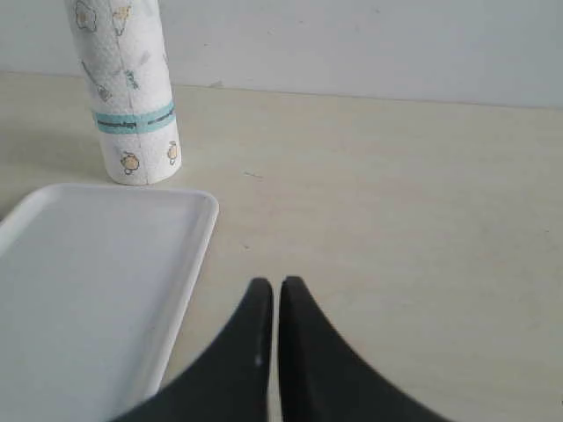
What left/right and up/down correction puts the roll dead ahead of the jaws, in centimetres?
14.2 centimeters to the left, 1.2 centimeters up
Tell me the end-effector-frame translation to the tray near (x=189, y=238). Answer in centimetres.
7.9 centimeters to the left, 10.6 centimeters down, 25.7 centimeters forward
